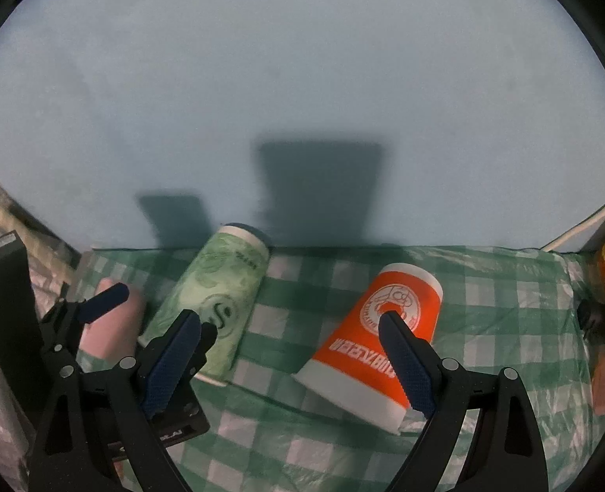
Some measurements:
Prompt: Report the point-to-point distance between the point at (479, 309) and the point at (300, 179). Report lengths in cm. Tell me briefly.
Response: ~20.0 cm

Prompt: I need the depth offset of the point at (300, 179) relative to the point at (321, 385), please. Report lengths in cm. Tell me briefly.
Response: Close to 5.7 cm.

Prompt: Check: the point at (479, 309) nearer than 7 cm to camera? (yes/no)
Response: no

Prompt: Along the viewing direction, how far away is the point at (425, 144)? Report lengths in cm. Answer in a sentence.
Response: It's 12.6 cm away.

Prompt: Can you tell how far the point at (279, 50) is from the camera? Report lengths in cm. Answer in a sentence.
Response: Its depth is about 9.1 cm.

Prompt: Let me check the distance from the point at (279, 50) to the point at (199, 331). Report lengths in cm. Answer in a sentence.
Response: I get 14.3 cm.

